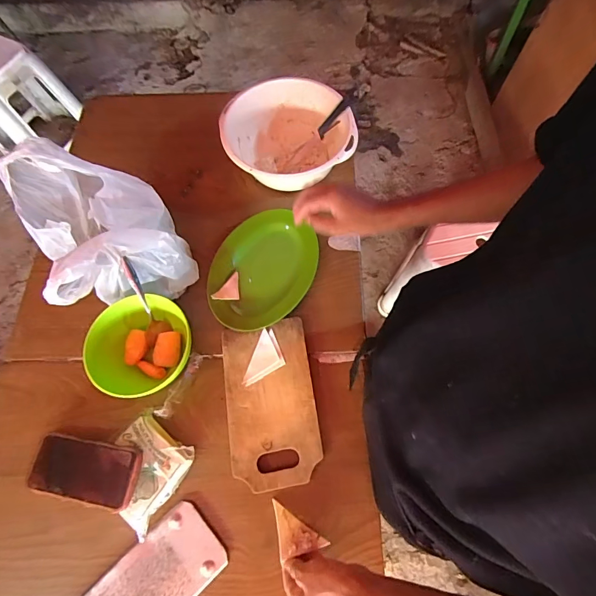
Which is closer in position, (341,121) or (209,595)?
(209,595)

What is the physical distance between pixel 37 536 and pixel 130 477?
15.8 centimetres

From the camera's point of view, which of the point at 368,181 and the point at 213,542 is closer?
the point at 213,542

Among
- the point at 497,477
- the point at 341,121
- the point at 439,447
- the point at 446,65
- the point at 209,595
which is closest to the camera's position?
the point at 497,477

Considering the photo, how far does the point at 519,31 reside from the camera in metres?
1.51

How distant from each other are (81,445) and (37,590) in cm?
18.2

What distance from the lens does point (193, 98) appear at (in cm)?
86.6

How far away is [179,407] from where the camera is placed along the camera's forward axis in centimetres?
63.8

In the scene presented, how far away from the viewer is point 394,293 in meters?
1.27

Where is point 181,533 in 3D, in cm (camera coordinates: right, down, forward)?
(-16.2, 33.0, 58.8)

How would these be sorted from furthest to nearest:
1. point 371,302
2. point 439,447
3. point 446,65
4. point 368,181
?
1. point 446,65
2. point 368,181
3. point 371,302
4. point 439,447

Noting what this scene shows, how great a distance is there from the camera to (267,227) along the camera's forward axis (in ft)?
2.38

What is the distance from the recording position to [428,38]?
2.05 meters

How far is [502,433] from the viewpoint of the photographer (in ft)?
0.81

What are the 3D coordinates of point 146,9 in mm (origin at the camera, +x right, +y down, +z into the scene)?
(-829, -1594, 2070)

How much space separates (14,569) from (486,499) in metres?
0.65

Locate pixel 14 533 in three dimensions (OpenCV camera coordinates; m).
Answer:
(-0.396, 0.327, 0.600)

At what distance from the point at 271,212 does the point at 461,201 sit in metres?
0.37

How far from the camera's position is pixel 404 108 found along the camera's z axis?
1.85 m

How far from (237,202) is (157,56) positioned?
185.4cm

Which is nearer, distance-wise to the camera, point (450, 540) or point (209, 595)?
point (450, 540)

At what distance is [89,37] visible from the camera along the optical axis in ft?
6.89

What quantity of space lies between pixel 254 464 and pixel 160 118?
0.72 meters
